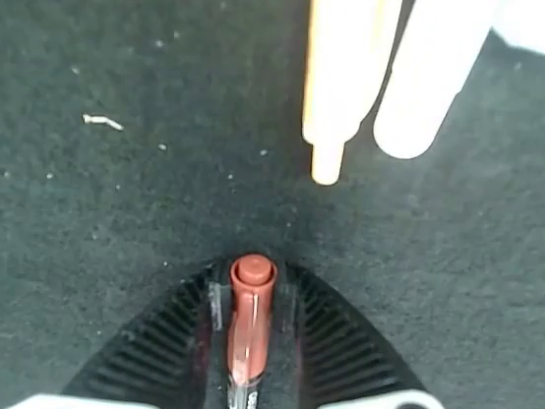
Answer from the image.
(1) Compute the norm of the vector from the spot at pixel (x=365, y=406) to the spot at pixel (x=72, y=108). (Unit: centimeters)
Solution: 9 cm
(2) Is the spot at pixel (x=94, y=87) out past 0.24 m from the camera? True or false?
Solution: false
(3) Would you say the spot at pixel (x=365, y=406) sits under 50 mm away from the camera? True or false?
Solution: false
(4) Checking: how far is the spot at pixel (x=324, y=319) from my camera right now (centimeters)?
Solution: 11 cm
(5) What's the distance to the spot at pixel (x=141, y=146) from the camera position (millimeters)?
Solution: 111 mm
